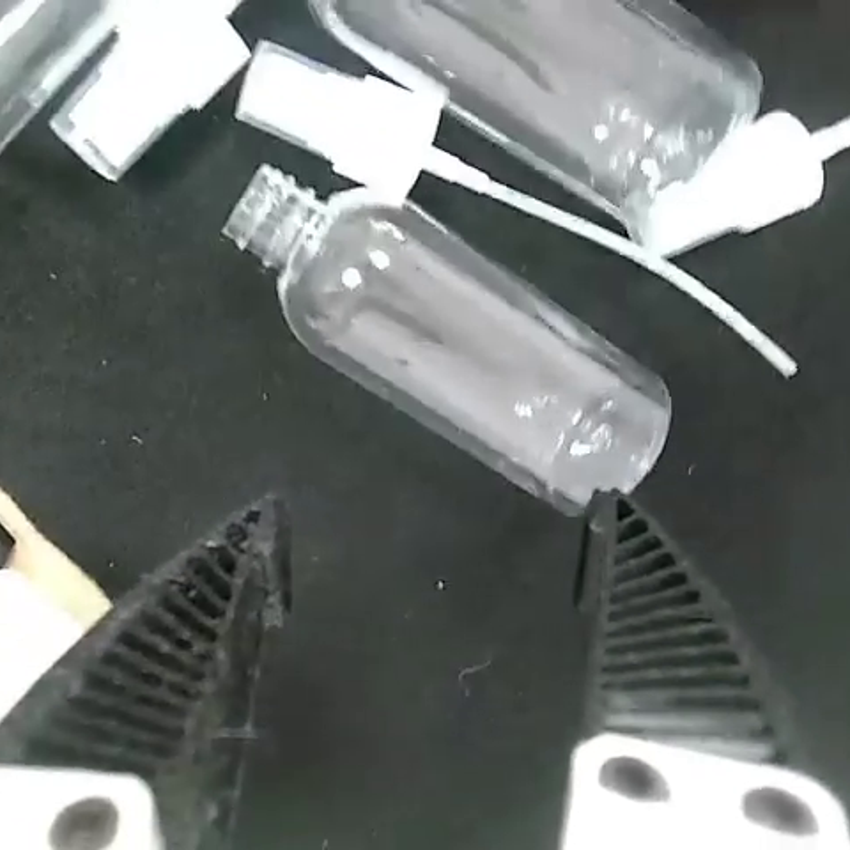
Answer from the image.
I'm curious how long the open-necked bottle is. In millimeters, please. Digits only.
120

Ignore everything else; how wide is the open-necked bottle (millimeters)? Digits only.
42

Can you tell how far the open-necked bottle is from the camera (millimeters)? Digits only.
191

